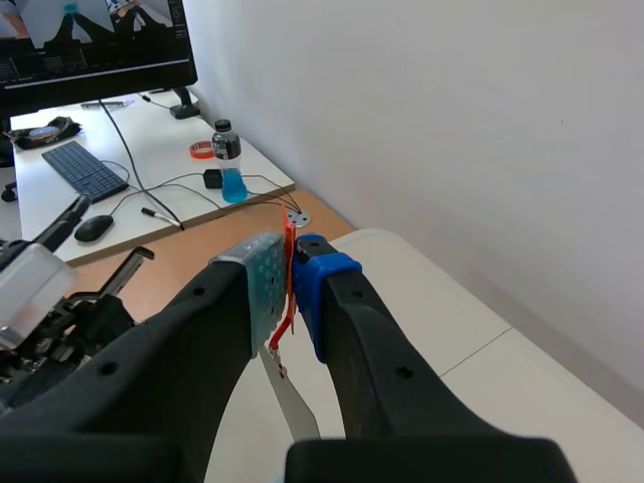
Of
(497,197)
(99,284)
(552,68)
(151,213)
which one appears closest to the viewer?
(552,68)

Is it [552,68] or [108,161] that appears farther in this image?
[108,161]

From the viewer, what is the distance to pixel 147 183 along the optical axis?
1.153 meters

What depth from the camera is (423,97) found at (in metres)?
0.677

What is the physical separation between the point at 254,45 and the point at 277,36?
5.81 inches

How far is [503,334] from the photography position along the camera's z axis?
0.503m

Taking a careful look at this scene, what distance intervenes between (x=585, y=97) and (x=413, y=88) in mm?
290

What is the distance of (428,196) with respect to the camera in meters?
0.752

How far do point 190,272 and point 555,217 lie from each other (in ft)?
2.375

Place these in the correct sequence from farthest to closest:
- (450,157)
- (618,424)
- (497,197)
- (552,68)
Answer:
1. (450,157)
2. (497,197)
3. (552,68)
4. (618,424)

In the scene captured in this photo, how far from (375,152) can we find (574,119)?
16.01 inches

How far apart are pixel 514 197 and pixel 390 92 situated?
11.96 inches

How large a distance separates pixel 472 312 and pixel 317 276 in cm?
48.0

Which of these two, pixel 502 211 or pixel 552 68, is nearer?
pixel 552 68

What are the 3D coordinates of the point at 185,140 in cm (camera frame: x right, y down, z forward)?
(-49.5, -34.4, 136.6)

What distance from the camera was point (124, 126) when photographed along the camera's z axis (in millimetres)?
1450

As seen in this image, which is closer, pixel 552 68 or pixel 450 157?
pixel 552 68

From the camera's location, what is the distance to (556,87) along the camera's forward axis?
492 millimetres

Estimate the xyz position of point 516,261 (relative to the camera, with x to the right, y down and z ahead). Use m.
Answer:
(0.305, 0.035, 0.634)

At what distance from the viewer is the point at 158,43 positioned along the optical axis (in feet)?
3.970

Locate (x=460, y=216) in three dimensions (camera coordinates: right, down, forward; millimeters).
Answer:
(236, -40, 703)

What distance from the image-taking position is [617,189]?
0.474 metres

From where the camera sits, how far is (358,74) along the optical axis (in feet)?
2.615
